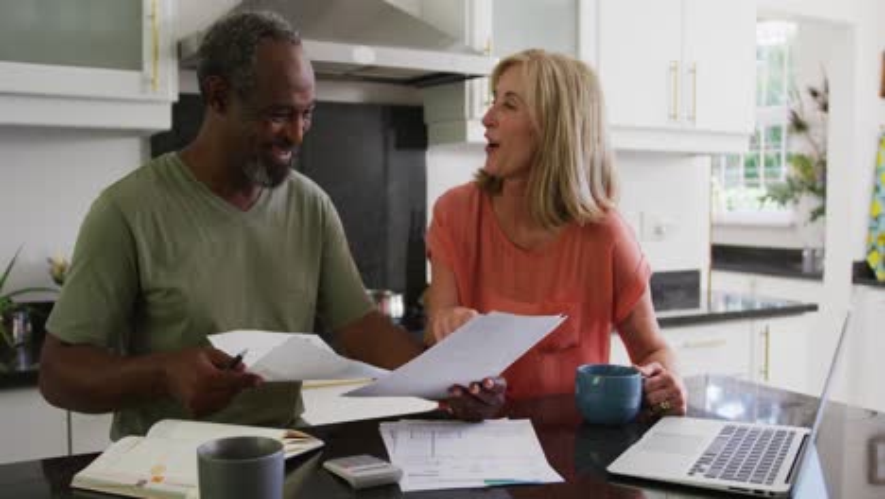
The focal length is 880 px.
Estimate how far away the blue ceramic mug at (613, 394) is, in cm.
128.5
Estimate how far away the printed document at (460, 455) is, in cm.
114.3
